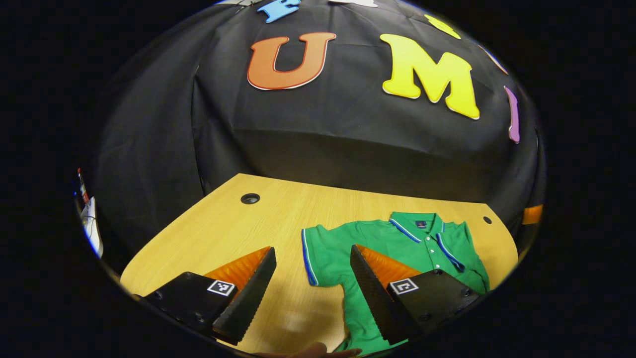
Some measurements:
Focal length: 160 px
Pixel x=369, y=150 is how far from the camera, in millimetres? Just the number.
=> 414
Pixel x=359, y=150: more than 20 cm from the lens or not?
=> Yes.
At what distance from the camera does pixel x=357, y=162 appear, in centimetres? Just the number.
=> 44.4
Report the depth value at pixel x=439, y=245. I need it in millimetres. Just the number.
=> 247
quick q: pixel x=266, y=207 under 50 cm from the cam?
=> Yes.
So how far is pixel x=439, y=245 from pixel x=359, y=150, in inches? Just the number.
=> 13.7
